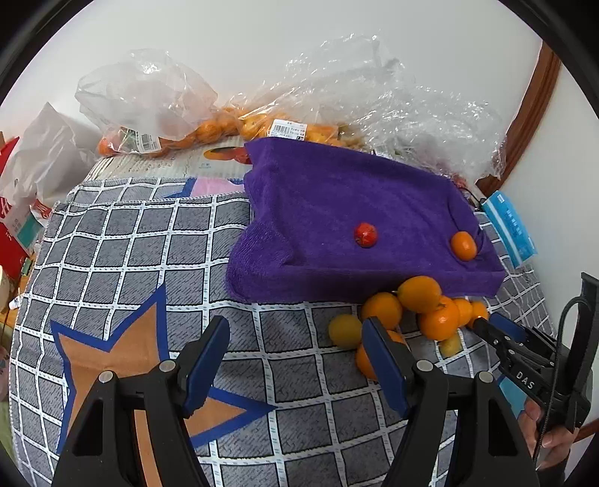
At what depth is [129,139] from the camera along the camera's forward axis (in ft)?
0.711

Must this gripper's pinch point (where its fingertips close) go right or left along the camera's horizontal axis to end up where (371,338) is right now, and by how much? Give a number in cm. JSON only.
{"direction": "right", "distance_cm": 3.6}

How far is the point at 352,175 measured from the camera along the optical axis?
308 mm

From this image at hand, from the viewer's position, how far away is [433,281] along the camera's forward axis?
0.557 ft

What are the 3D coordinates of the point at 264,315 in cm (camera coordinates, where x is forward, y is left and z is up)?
(17.5, 2.4, -4.3)

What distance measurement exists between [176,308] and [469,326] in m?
0.297

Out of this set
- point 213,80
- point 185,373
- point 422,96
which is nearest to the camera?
point 185,373

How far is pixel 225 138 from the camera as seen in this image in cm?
32.4

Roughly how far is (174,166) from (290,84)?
0.683 feet

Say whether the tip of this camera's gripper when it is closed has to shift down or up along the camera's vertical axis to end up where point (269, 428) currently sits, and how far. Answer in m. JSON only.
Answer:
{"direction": "down", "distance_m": 0.076}

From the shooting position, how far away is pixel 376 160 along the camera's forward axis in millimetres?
307

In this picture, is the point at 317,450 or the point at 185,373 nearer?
the point at 185,373

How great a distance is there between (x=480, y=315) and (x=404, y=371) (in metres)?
0.208

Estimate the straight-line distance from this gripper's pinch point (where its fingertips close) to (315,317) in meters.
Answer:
0.054

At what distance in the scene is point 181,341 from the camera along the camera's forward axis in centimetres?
14.3

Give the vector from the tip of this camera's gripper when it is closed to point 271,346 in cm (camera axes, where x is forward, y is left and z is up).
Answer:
(3.2, 1.7, -2.9)

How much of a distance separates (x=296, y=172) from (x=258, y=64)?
0.233 metres

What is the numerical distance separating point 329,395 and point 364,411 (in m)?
0.032

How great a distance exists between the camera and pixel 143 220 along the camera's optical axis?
20.1cm

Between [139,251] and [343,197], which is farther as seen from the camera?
[343,197]

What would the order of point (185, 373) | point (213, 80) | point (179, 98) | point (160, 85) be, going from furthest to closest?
point (213, 80) → point (179, 98) → point (160, 85) → point (185, 373)

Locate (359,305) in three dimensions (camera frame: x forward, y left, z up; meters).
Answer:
(0.195, -0.057, -0.040)

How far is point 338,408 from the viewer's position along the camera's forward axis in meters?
0.140

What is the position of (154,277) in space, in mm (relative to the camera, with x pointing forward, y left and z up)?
(171, 120, -14)

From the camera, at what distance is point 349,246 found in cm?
22.8

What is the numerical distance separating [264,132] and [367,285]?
278 millimetres
